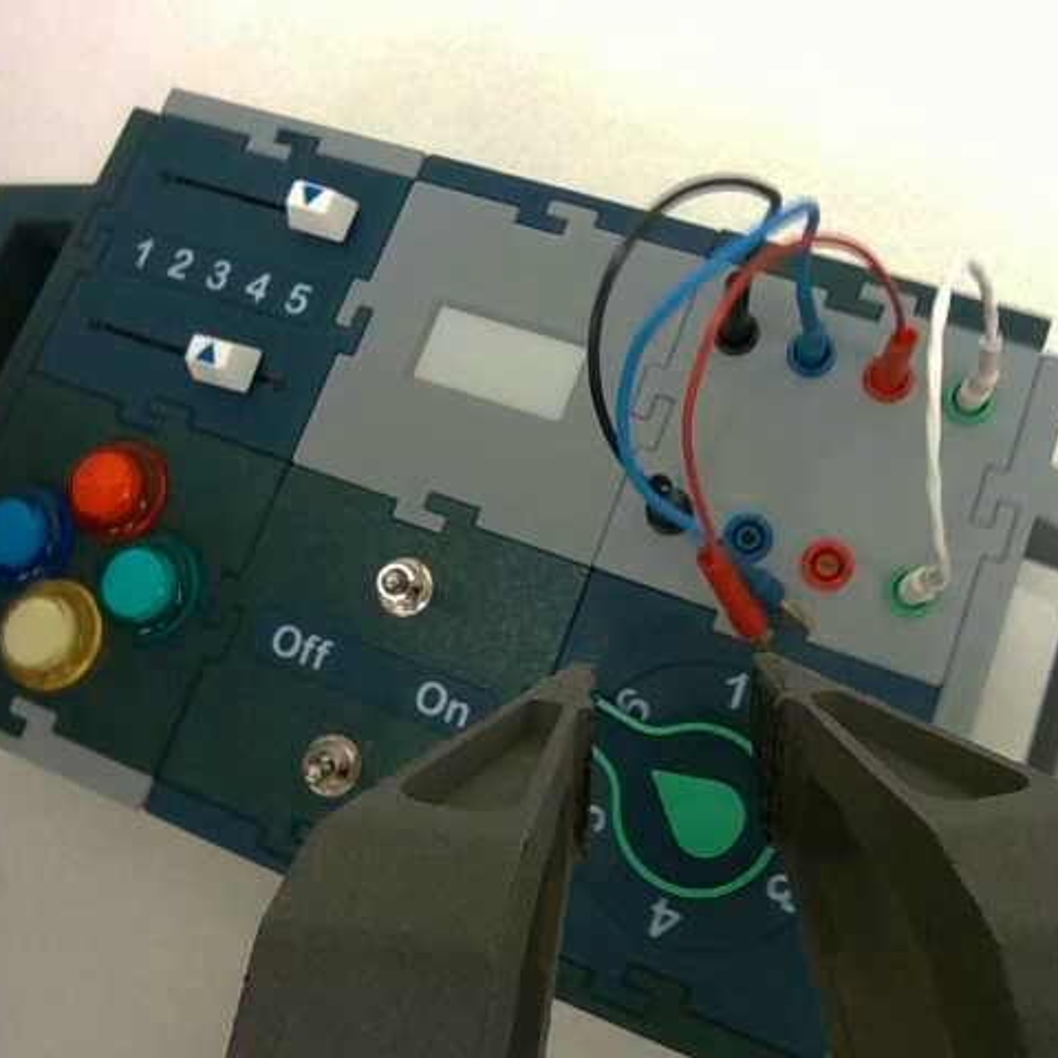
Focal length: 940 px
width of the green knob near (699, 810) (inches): 0.8
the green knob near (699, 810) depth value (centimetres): 22.7
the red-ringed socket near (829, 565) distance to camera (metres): 0.254
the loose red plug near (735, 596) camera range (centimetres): 23.6
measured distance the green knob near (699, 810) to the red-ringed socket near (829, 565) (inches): 2.9
